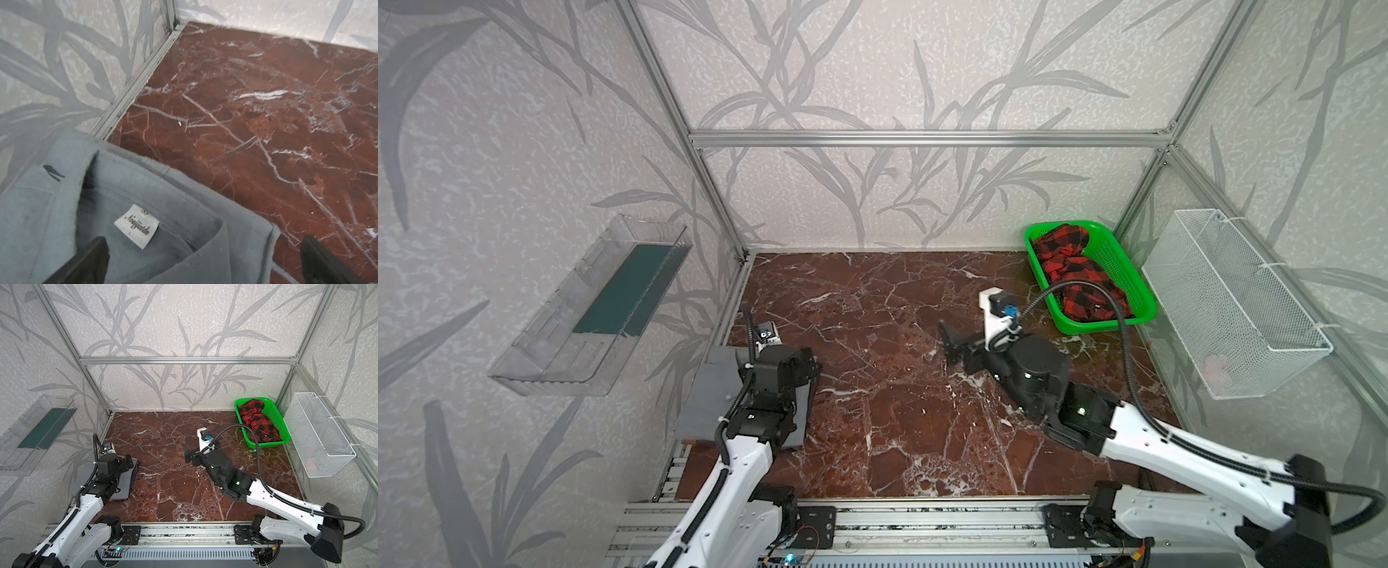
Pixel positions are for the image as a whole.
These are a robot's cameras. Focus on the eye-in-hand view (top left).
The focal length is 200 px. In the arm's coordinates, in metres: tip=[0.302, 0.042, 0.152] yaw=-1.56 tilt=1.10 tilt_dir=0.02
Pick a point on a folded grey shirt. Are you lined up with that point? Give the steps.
Folded grey shirt: pixel (17, 234)
Where the gripper would land if lowered vertically: (204, 262)
Offset right in the picture ≈ -0.163 m
Offset up in the picture ≈ 0.024 m
Picture right, in the arm's axes = (cos(yaw), sin(yaw)) = (cos(-1.56), sin(-1.56)) = (0.011, -1.000)
Picture up, in the arm's axes = (-sin(yaw), cos(yaw)) = (1.000, 0.011)
Move = offset right × picture right + offset up × picture up = -0.163 × (0.011, -1.000) + 0.024 × (1.000, 0.011) = (0.022, 0.163) m
Goal = tip + move = (0.302, 0.042) + (0.022, 0.163) = (0.324, 0.205) m
Length of the move = √(0.022² + 0.163²) = 0.164 m
Lined up (within 0.02 m)? 0.164 ≥ 0.02, so no
